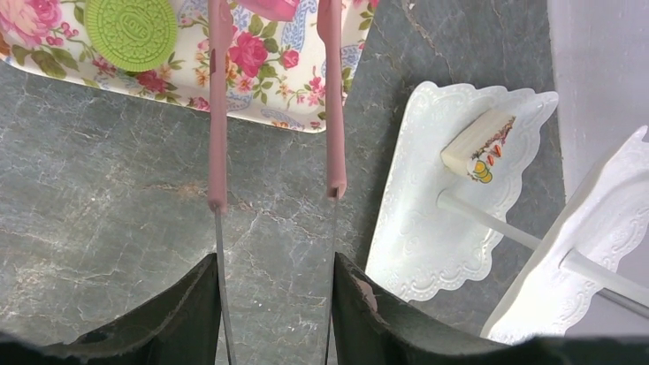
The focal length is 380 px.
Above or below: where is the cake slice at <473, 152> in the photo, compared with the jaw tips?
Above

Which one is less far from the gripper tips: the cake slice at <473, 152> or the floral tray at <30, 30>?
The floral tray

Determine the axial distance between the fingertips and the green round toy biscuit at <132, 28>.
11.4 cm

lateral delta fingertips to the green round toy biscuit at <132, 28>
Left 7.2 cm

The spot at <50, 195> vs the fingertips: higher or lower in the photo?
Higher

